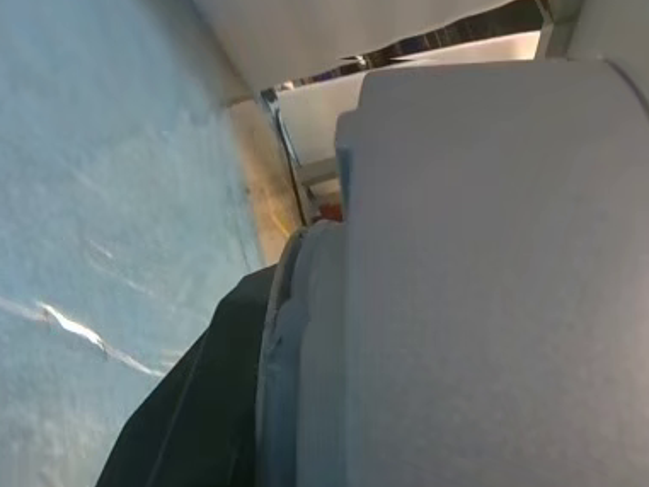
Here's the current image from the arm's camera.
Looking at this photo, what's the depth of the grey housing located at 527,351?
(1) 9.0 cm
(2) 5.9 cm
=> 2
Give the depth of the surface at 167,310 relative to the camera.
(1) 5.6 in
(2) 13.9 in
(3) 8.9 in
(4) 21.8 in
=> 2
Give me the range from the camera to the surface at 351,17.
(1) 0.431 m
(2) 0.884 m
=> 2
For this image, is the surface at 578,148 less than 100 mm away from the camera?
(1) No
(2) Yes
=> 2
